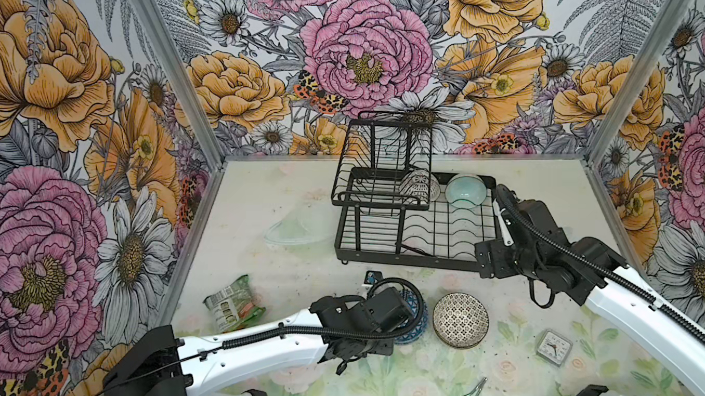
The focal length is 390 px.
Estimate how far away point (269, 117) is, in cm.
116.7
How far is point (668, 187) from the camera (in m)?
0.95
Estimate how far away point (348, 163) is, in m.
0.88
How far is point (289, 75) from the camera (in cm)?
105.6
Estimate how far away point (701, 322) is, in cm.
85.8
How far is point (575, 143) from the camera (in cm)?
125.2
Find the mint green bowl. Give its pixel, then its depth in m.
(457, 192), 1.095 m
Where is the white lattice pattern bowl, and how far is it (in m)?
(427, 188), 0.833 m
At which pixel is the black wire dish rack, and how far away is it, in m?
(388, 199), 0.870 m
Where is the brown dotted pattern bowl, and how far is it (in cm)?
(461, 320), 87.6 cm
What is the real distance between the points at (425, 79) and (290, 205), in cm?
51.6
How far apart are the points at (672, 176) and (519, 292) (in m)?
0.46
